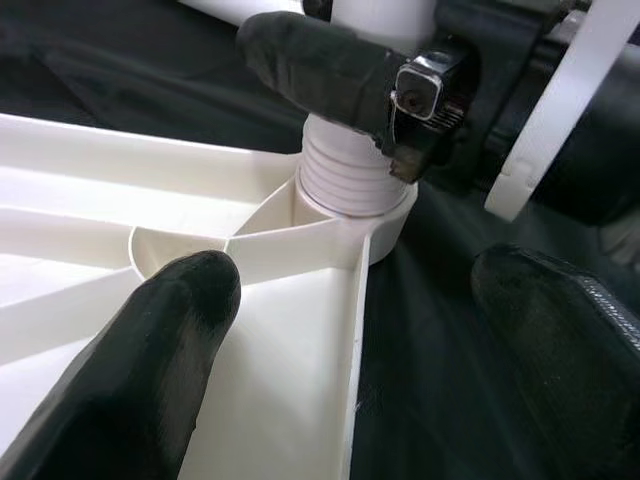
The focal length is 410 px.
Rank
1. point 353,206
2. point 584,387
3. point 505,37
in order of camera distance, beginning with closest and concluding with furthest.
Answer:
point 584,387
point 505,37
point 353,206

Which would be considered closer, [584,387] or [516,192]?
[584,387]

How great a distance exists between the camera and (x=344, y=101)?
11.1 cm

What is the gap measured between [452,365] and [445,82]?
142mm

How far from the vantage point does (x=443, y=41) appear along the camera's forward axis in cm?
9.7

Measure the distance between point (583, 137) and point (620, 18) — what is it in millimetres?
24

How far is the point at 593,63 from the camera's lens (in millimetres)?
86

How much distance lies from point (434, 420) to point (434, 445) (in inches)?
0.40

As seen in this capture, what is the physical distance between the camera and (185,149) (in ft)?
0.716

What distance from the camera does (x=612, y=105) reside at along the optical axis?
0.088 m

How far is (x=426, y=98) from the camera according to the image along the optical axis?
0.093 m

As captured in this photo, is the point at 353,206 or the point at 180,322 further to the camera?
the point at 353,206

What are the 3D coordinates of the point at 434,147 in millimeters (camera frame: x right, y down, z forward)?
(28, -24, 106)

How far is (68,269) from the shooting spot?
0.190 meters

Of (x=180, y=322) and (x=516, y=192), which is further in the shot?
(x=516, y=192)

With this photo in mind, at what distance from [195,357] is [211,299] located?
0.52 inches

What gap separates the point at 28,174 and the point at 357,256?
0.198 meters

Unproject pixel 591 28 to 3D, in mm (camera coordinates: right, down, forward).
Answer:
(55, -44, 84)

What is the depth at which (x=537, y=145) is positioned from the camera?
95mm

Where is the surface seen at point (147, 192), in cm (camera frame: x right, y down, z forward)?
(-10.3, -2.7, 23.5)

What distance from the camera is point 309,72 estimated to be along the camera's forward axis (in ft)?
0.367

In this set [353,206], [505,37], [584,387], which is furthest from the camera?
[353,206]
